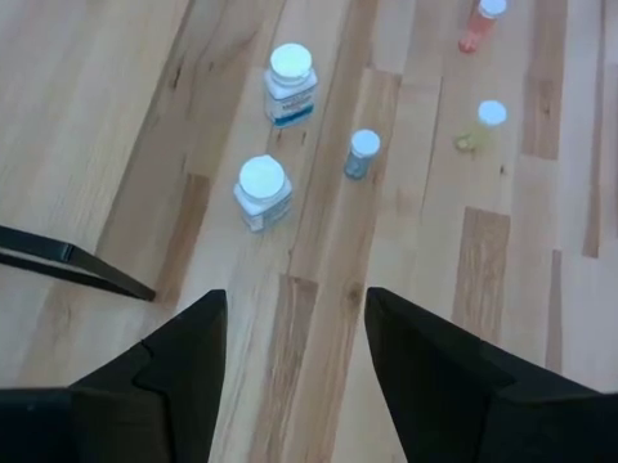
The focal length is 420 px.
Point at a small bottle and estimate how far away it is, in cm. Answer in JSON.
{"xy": [366, 142], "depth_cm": 39.3}
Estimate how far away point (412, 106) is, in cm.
47.3
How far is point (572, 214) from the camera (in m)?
0.430
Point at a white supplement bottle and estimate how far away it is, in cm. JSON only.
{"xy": [292, 81], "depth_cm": 39.7}
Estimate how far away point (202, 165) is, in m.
0.460
